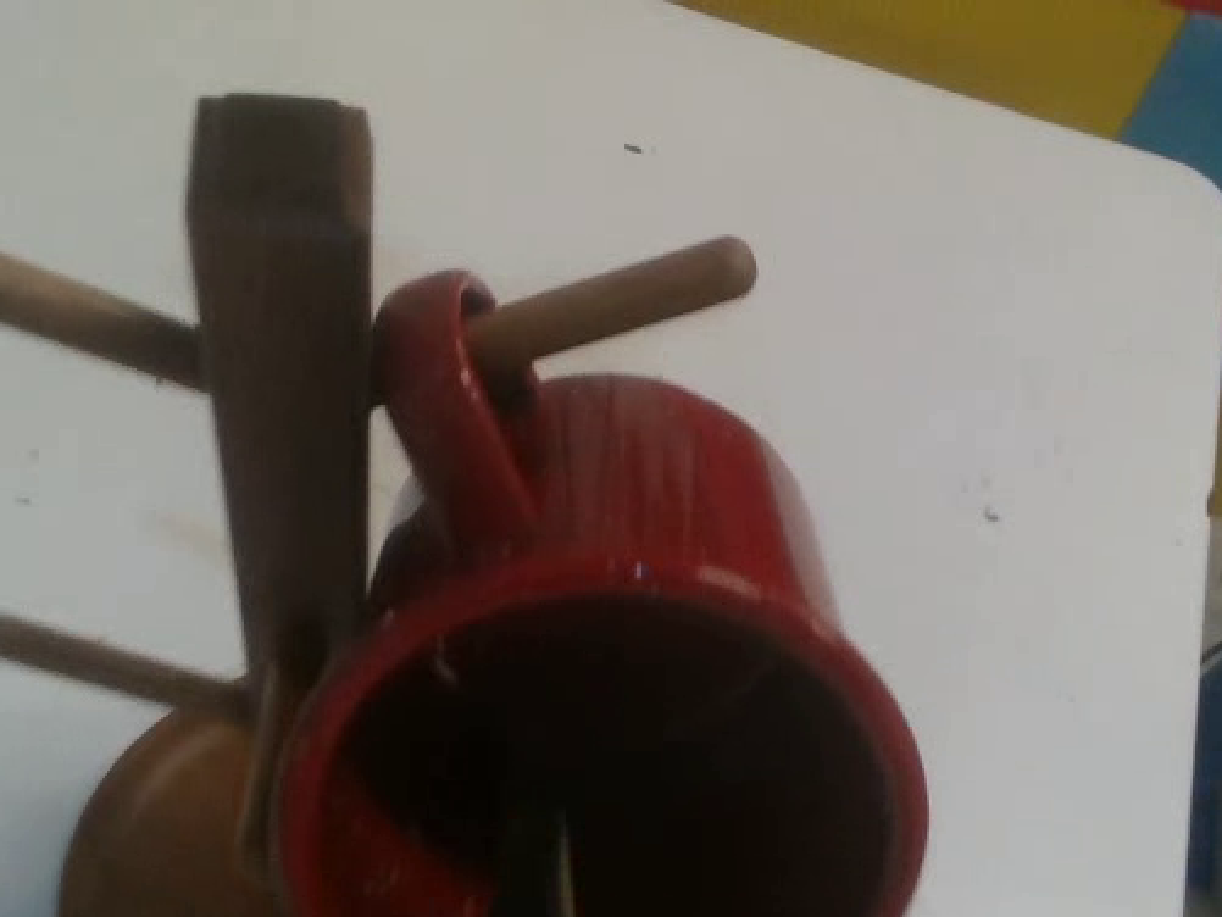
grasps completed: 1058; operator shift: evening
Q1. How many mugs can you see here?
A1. One

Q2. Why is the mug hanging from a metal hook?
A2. It isn't on a metal hook; its handle is looped over a wooden peg.

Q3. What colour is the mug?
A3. Red

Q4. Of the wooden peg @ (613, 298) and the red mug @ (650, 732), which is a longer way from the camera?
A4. the red mug

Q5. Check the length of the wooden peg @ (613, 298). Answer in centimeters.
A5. approximately 4.5 centimetres

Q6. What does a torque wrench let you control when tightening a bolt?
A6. How much torque is applied

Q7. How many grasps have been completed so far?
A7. 1058 grasps have been completed so far.

